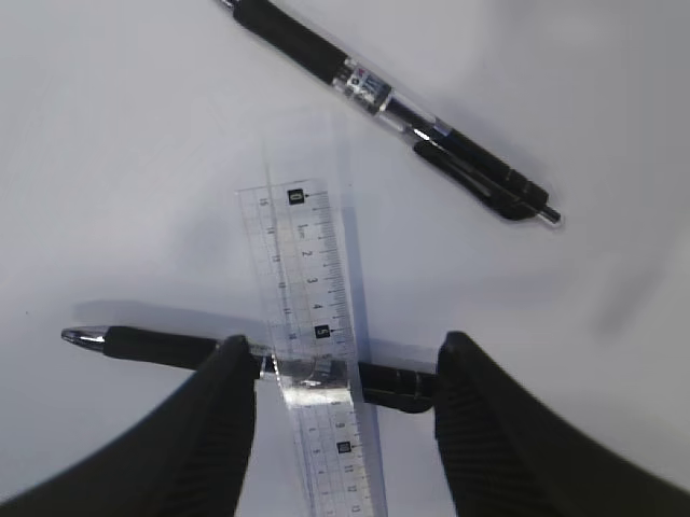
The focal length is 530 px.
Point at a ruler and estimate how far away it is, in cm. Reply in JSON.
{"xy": [288, 218], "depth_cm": 17.4}
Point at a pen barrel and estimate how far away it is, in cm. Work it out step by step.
Pixel: (321, 58)
Edge pixels: (280, 49), (298, 22)
Apparent size = sqrt((298 - 280)^2 + (49 - 22)^2) = 32 px
Physical size: about 1.0 cm
Depth = focal length * physical size / apparent size = 530 * 1.0 / 32 = 16.6 cm
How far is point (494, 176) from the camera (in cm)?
18.4
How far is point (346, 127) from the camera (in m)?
0.188
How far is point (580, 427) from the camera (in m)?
0.213
